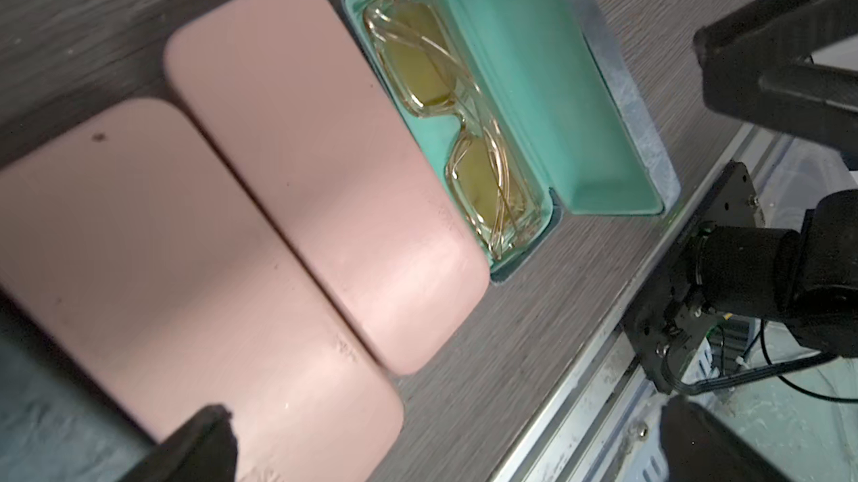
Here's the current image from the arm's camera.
Q: fingertip offset to the pink case at [116, 230] in gripper frame? Give it in mm.
Answer: 104 mm to the left, 8 mm up and 59 mm forward
